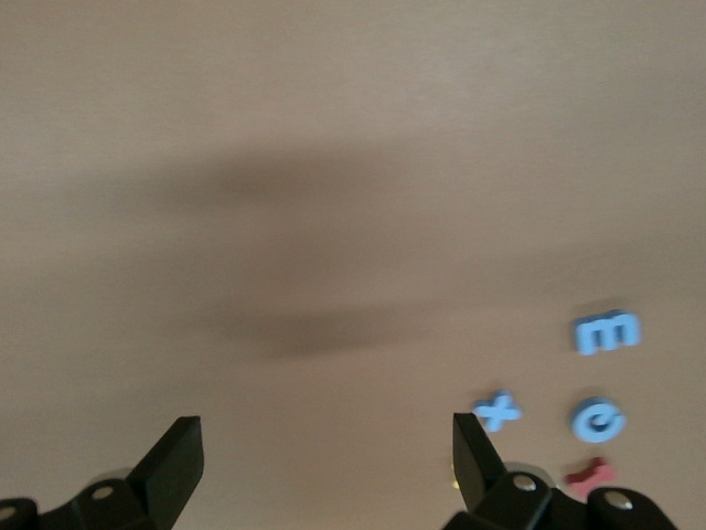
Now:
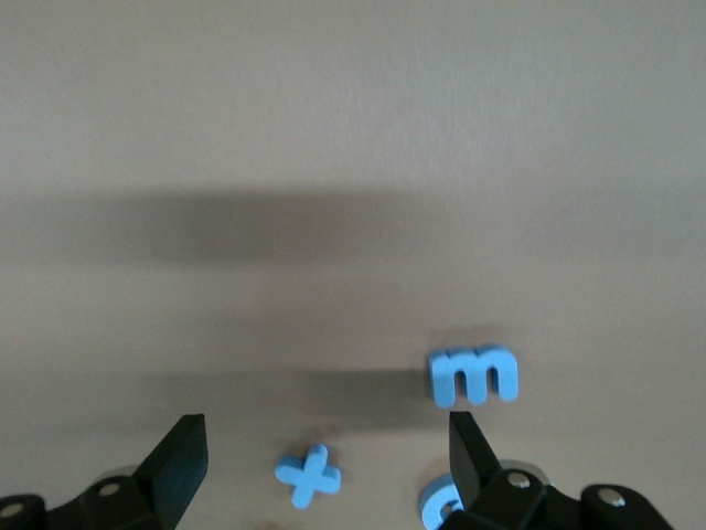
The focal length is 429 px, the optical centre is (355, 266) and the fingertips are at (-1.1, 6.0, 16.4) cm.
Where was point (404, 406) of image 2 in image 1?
[557, 357]
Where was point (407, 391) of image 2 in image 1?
[558, 347]
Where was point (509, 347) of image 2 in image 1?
[629, 310]
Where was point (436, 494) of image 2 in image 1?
[581, 412]
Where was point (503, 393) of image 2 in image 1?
[628, 341]
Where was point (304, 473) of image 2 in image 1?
[494, 409]
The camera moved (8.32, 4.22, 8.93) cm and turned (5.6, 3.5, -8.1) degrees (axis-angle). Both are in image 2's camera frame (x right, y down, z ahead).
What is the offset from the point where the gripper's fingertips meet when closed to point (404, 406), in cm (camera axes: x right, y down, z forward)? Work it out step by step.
In image 1: (557, 357)
Lens distortion: small
Without the rotation = (557, 357) rotated by (-5.6, -3.5, 8.1) degrees = (514, 425)
Shift in x = 514 - 404 = 110 px
Pixels from centre = 514 - 355 = 159 px
Depth = (focal length * move right - pixels from centre * move ahead) / shift = (429 * 8.32 - 159 * 8.93) / 110 = (3569.28 - 1419.87) / 110 = 2149.41 / 110 = 19.5 cm
Right of the camera = (x - centre x) * depth / focal length = (404 - 355) * 19.5 / 429 = 2.2 cm
Down from the camera = (y - centre y) * depth / focal length = (406 - 266) * 19.5 / 429 = 6.4 cm
From the fingertips = (right, down, depth) - fingertips = (2.2, 6.4, 19.5) - (-1.1, 6.0, 16.4) = (3.3, 0.4, 3.1) cm
Is that point where the fingertips would close? no
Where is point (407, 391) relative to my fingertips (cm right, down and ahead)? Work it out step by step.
In image 1: (558, 347)
Lens distortion: small
Without the rotation = (558, 347) rotated by (-5.6, -3.5, 8.1) degrees = (515, 415)
Shift in x = 515 - 407 = 108 px
Pixels from centre = 515 - 355 = 160 px
Depth = (focal length * move right - pixels from centre * move ahead) / shift = (429 * 8.32 - 160 * 8.93) / 108 = (3569.28 - 1428.8) / 108 = 2140.48 / 108 = 19.8 cm
Right of the camera = (x - centre x) * depth / focal length = (407 - 355) * 19.8 / 429 = 2.4 cm
Down from the camera = (y - centre y) * depth / focal length = (391 - 266) * 19.8 / 429 = 5.8 cm
From the fingertips = (right, down, depth) - fingertips = (2.4, 5.8, 19.8) - (-1.1, 6.0, 16.4) = (3.5, -0.2, 3.4) cm
Is that point where the fingertips would close? no
